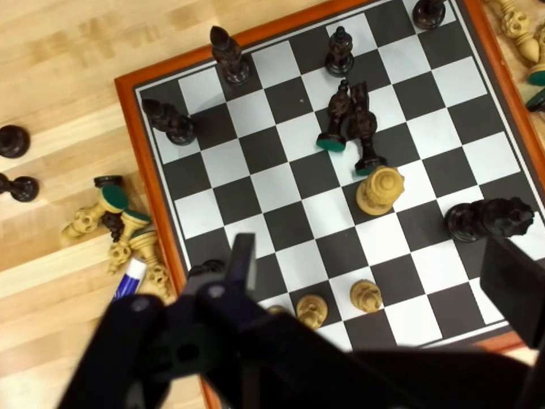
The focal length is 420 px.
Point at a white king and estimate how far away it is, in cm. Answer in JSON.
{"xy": [380, 190], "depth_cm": 29.8}
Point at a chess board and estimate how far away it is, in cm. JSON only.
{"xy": [538, 148], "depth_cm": 39.1}
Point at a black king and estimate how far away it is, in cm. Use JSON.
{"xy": [491, 218], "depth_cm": 29.0}
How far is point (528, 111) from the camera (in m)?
0.399
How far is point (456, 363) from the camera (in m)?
0.091
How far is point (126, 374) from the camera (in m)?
0.083
